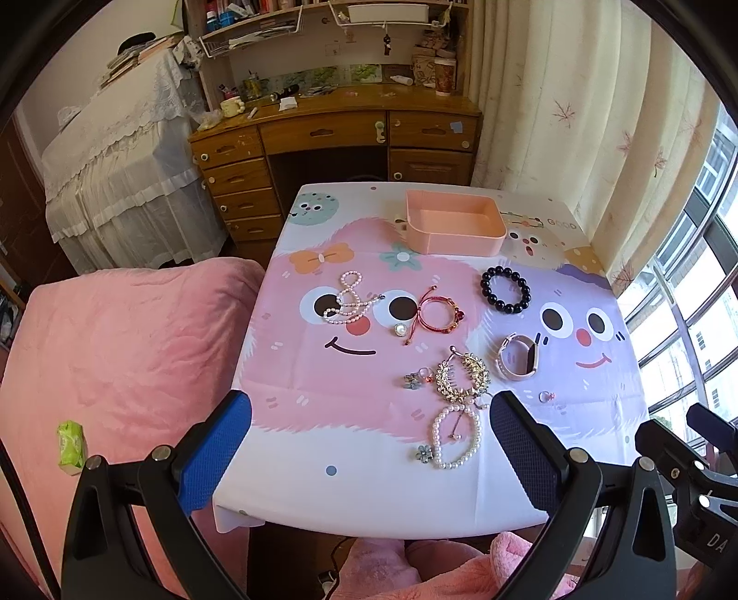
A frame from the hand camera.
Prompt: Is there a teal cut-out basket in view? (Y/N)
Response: N.

Prompt: Point to a charm, then give the depth in cm.
Response: column 423, row 455, 29.8 cm

Prompt: Estimate how far from the lens the cloth located at column 295, row 369 is.
Response: ~37.1 cm.

Prompt: Give a pixel on any charms, and its distance along the optical axis in cm.
Response: column 415, row 379, 35.4 cm

